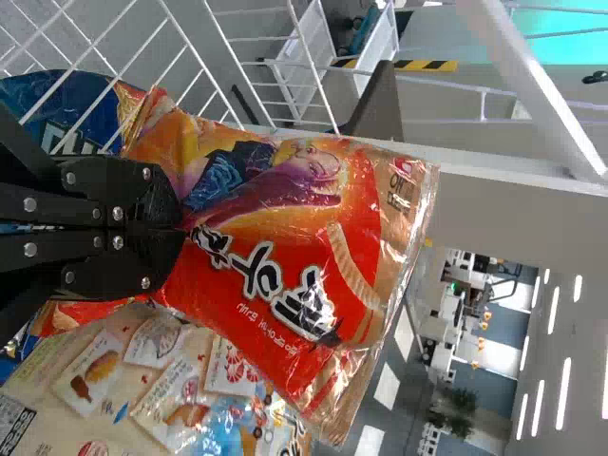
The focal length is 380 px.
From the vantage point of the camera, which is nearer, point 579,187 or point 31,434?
point 31,434

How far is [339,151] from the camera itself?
14.4cm

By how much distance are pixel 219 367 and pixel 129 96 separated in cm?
23.2

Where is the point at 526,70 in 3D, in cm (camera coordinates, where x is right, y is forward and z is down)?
(12.7, 21.5, -9.0)

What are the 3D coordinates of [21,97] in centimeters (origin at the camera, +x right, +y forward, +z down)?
(-22.7, 29.3, -10.2)

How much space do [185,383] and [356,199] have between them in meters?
0.152

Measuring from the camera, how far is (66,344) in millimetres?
223

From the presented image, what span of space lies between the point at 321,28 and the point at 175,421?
2209mm

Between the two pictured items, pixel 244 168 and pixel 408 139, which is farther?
pixel 408 139

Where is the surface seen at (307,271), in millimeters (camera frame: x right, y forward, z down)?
(0, 116, 14)

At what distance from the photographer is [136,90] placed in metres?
0.317

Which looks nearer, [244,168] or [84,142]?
[244,168]

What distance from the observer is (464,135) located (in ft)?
5.375

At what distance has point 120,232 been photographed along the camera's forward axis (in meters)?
0.122

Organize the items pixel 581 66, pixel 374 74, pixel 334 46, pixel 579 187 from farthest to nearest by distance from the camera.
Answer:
pixel 334 46, pixel 581 66, pixel 374 74, pixel 579 187

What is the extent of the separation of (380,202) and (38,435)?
0.214 m

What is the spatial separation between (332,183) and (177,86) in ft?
5.157

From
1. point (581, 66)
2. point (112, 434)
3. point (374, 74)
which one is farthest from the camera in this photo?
point (581, 66)

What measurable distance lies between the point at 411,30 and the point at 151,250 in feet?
8.158

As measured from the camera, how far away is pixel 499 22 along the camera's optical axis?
0.200m

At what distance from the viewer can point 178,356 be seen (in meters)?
0.217

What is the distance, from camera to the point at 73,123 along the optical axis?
0.295 m

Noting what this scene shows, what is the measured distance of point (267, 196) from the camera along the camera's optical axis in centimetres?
13.6
